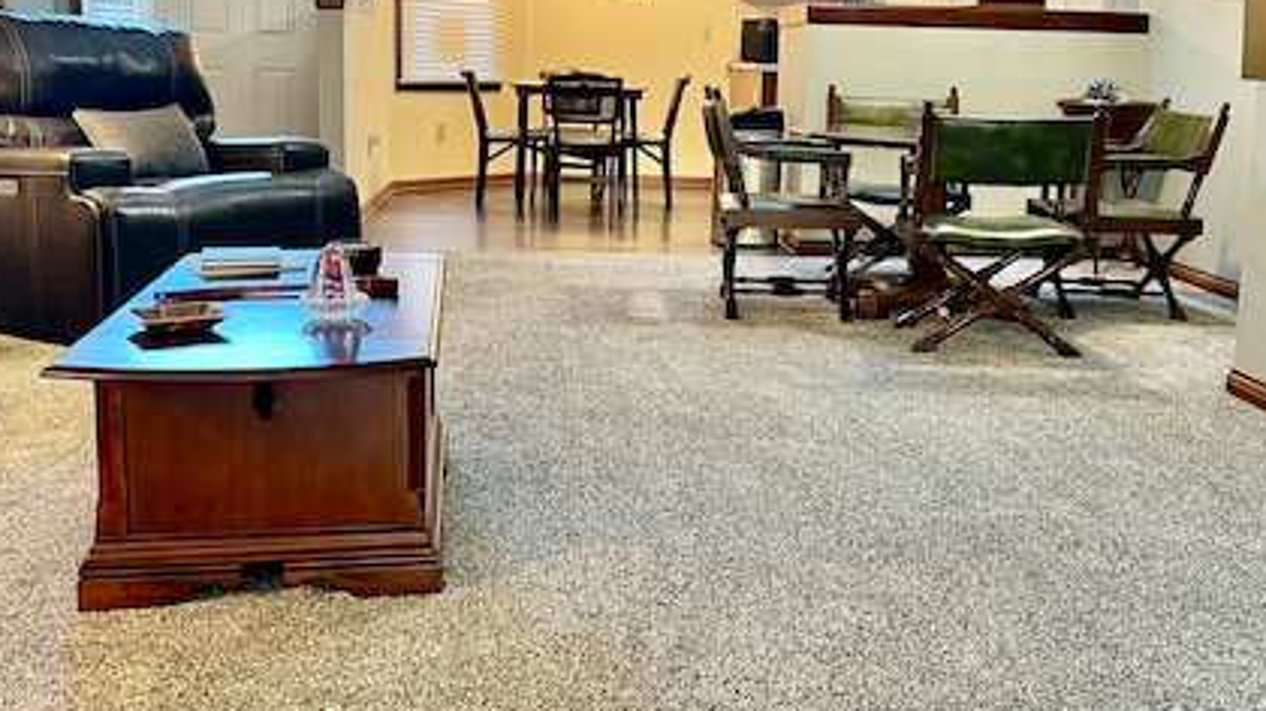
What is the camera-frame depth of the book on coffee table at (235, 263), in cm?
295.2
